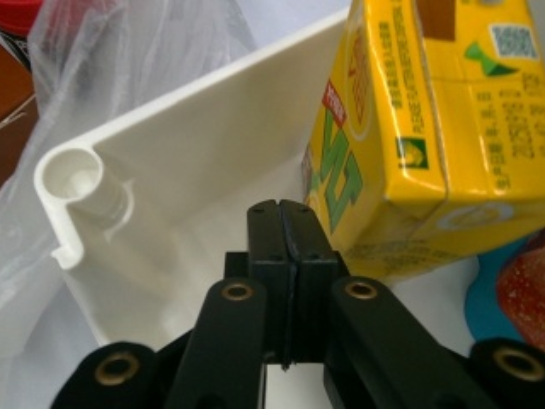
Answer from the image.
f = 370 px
* **nearer item, the point at column 208, row 159 vs the yellow drink carton at pixel column 431, row 135:** yellow drink carton at pixel column 431, row 135
* **range the point at column 477, row 225 to the yellow drink carton at pixel column 431, row 135 (cm):** 2.6
* **camera-to-point at column 68, row 208 distance (cm):** 9.5
* **camera-to-point at column 184, row 31 distance (cm):** 17.2
* **closest between the point at column 477, row 225 and the point at column 118, row 149:** point at column 477, row 225
